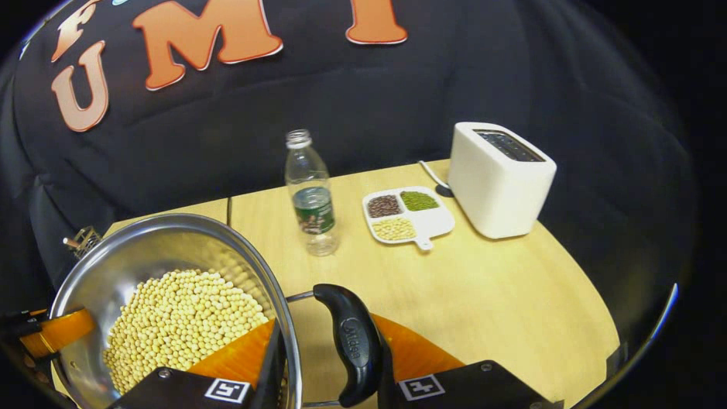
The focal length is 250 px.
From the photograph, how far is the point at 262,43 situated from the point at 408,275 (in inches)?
22.46

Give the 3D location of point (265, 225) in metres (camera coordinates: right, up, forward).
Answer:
(-0.184, -0.046, 0.444)

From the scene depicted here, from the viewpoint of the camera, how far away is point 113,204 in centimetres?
47.4

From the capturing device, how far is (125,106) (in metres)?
0.33

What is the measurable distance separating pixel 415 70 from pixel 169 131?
2.042ft

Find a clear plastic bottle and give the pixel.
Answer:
(310, 192)

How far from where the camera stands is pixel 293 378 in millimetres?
78

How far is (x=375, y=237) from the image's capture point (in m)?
0.39

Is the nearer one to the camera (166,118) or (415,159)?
(166,118)

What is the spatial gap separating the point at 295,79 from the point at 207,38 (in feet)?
0.77

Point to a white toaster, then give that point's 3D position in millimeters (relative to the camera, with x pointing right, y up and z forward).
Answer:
(500,177), at (198, 43, 315)

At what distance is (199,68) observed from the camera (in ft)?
1.20

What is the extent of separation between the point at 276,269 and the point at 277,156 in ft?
1.11

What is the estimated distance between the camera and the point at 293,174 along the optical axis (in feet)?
0.97

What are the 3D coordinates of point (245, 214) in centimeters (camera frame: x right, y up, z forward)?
(-24.4, -2.2, 47.6)

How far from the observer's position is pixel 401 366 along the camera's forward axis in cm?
7.9

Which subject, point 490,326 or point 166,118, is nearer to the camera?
point 490,326

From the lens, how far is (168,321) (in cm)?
12.5

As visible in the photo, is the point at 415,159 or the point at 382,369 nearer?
the point at 382,369
